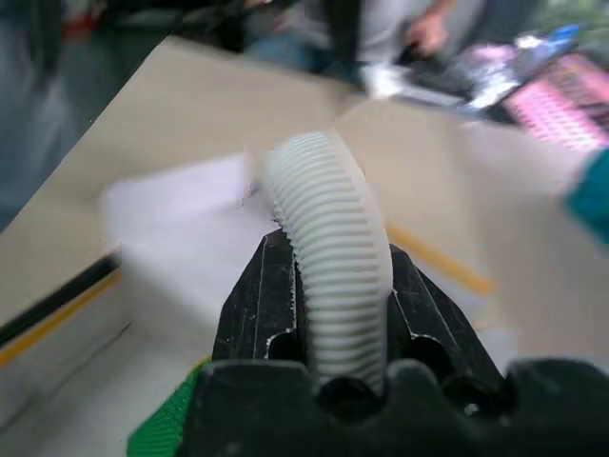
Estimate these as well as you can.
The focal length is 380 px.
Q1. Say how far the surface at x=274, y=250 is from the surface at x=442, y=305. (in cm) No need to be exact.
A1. 3 cm

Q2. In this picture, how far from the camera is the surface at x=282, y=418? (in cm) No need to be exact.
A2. 5 cm

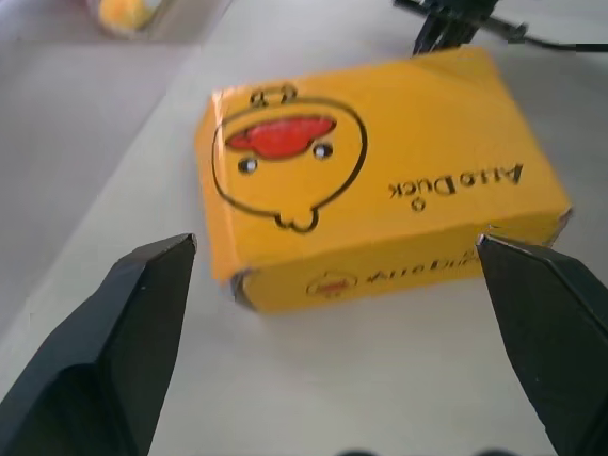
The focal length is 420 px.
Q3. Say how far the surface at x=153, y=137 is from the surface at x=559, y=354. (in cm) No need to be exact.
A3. 33 cm

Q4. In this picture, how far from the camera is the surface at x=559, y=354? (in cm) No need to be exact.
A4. 7 cm

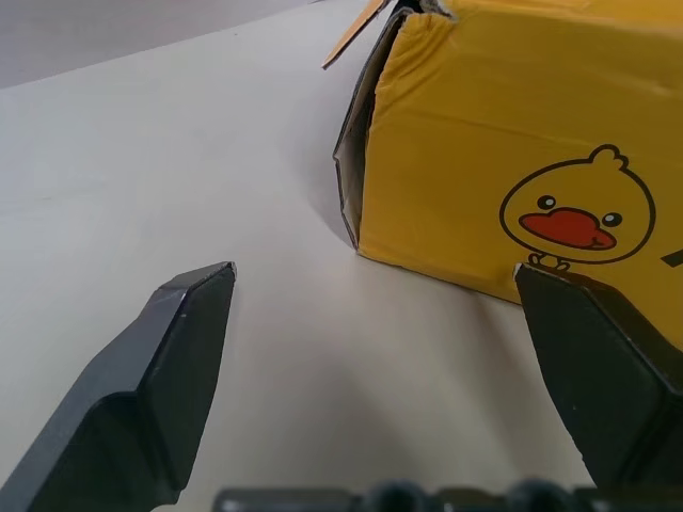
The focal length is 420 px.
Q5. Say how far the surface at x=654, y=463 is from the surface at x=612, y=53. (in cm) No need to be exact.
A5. 7 cm

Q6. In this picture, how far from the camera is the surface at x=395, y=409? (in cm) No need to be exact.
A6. 10 cm

